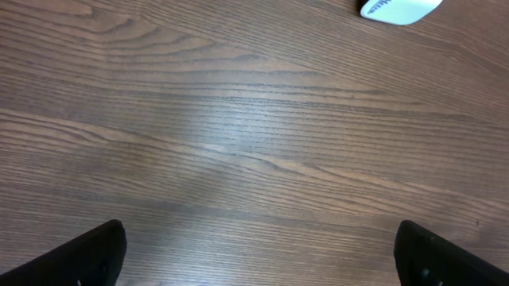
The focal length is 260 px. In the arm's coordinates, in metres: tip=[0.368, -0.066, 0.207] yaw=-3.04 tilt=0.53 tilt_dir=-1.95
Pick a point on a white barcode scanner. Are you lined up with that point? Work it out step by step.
White barcode scanner: at (398, 12)
Going straight down, the gripper lands at: (206, 173)
Error right in the image ≈ 0.237 m
Error up in the image ≈ 0.205 m
Image right, in the arm's axes = (cos(yaw), sin(yaw)) = (cos(-3.04), sin(-3.04)) = (-0.995, -0.101)
Image up, in the arm's axes = (-sin(yaw), cos(yaw)) = (0.101, -0.995)
Move = error right × image right + error up × image up = 0.237 × (-0.995, -0.101) + 0.205 × (0.101, -0.995) = (-0.215, -0.228) m
Target = tip + move = (0.368, -0.066) + (-0.215, -0.228) = (0.153, -0.294) m
Distance to move = √((-0.215)² + (-0.228)²) = 0.313 m
Lined up (within 0.02 m)? 0.313 ≥ 0.02, so no
